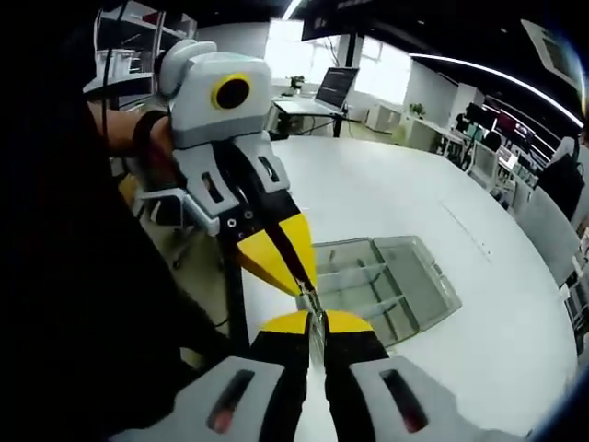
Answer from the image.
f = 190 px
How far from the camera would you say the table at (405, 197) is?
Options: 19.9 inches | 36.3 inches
19.9 inches
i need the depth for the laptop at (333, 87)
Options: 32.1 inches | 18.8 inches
32.1 inches
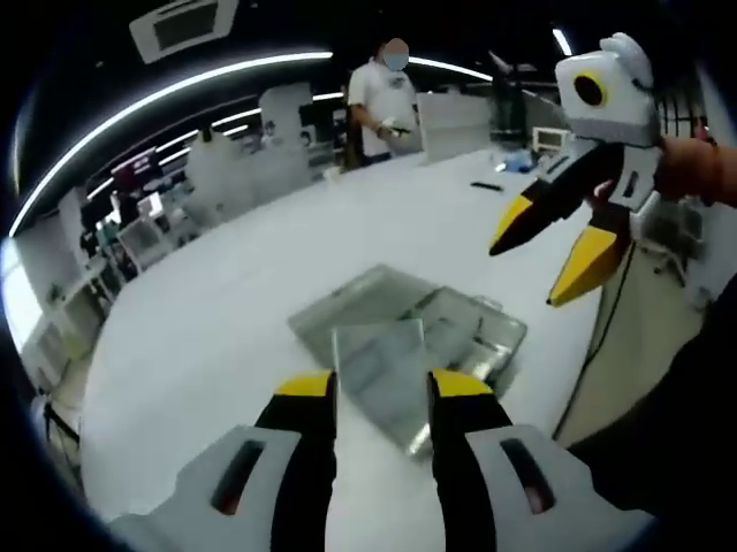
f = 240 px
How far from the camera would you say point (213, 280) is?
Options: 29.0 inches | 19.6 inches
19.6 inches
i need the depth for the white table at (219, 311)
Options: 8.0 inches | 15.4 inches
15.4 inches
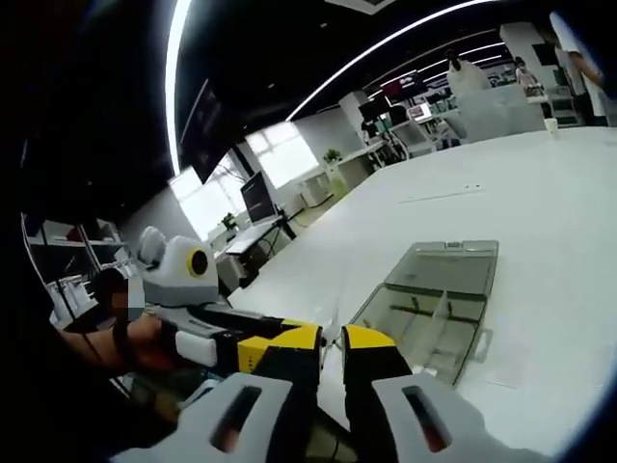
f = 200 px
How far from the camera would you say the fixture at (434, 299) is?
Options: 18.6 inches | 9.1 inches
9.1 inches
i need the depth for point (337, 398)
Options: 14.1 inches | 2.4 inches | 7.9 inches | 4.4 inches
7.9 inches
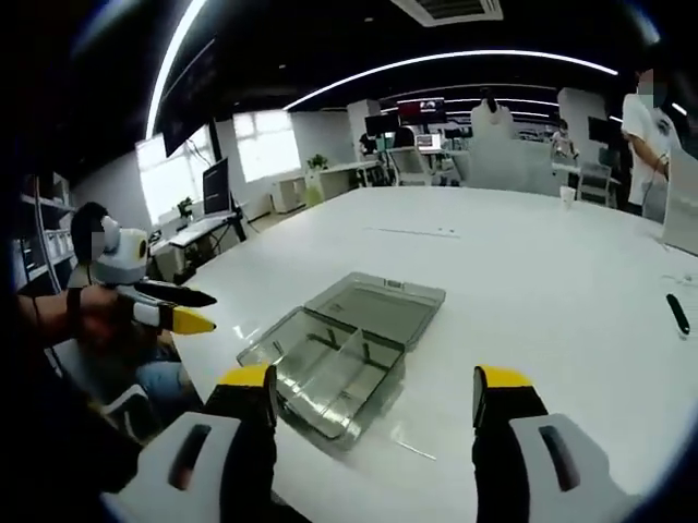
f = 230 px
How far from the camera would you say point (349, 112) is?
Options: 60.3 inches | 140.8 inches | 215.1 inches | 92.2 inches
215.1 inches
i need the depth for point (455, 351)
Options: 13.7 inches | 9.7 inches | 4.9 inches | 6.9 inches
9.7 inches
